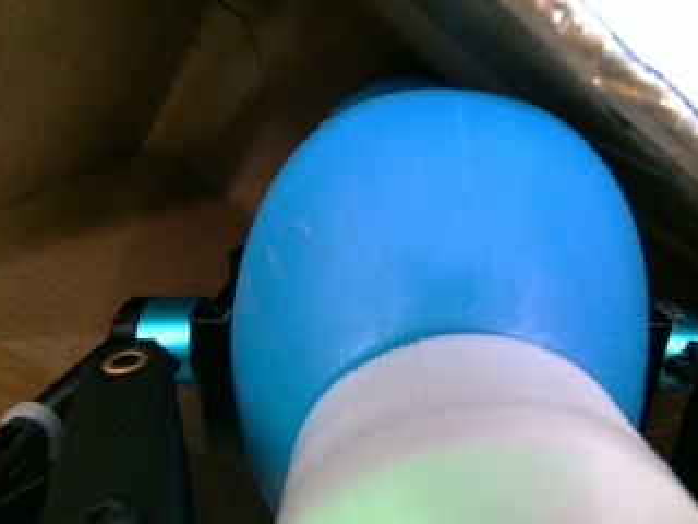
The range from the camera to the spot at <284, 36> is 21 centimeters.
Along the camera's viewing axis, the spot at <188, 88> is 21 centimeters out.
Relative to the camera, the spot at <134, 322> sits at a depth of 9 centimeters.
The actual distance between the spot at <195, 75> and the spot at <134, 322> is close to 15 centimeters.
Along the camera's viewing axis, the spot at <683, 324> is 9 centimeters out.
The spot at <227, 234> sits 21 centimeters from the camera.
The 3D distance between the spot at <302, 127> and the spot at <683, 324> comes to 17 centimeters.
